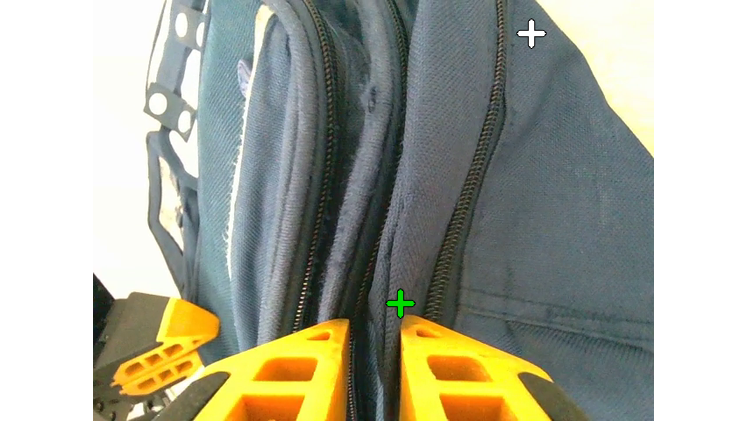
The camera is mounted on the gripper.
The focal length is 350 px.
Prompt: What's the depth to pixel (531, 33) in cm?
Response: In this image, the depth of pixel (531, 33) is roughly 14.9 centimetres.

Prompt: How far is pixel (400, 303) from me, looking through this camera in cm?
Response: The estimated depth of pixel (400, 303) from the camera is 8.4 centimetres.

